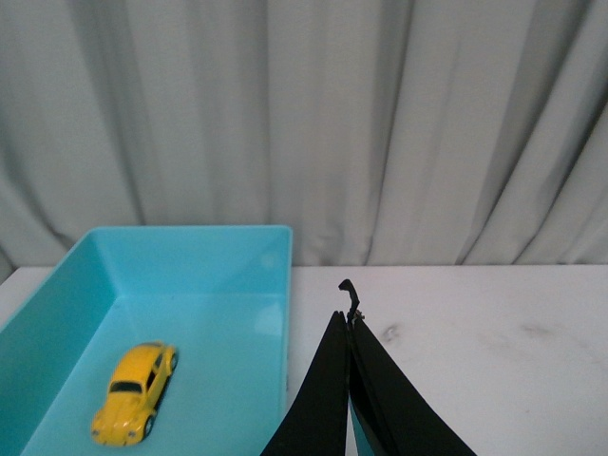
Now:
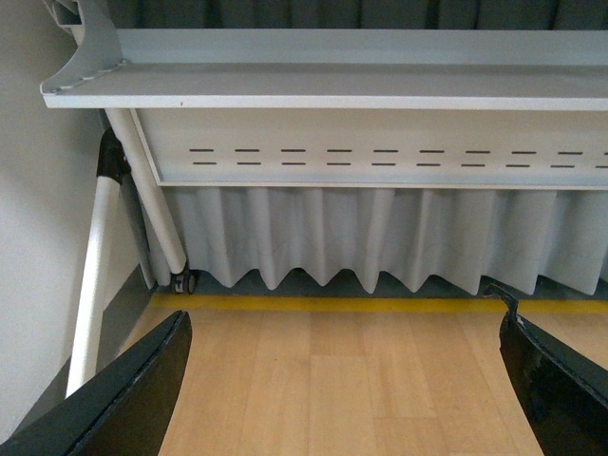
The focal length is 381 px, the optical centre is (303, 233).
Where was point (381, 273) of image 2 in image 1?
hidden
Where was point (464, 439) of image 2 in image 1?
out of view
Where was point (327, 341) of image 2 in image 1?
hidden
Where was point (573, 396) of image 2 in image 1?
on the gripper
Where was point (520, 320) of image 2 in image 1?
on the gripper
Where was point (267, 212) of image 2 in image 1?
hidden
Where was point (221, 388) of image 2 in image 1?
hidden
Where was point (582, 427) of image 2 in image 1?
on the gripper
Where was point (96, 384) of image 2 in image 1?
on the gripper
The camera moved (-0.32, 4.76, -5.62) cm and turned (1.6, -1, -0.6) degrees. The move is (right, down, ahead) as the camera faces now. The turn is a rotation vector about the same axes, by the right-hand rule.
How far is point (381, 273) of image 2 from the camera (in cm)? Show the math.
Match in image 1: hidden, so can't triangulate
Estimated depth: about 101.3 cm
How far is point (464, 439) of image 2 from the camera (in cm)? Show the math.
Match in image 1: out of view, so can't triangulate
Estimated depth: about 63.5 cm
